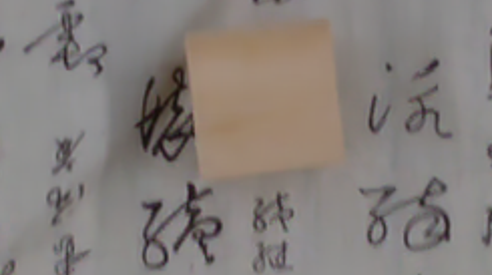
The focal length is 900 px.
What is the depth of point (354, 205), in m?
0.425
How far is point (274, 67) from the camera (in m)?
0.372
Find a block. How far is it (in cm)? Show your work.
Pixel: (262, 69)
Edge pixels: (257, 28), (272, 172)
Size in pixels = sqrt((272 - 257)^2 + (172 - 28)^2) = 145 px
Real size ≈ 5.9 cm
Distance from the camera = focal length * real size / size in pixels = 900 * 5.9 / 145 = 36.6 cm
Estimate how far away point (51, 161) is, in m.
0.429
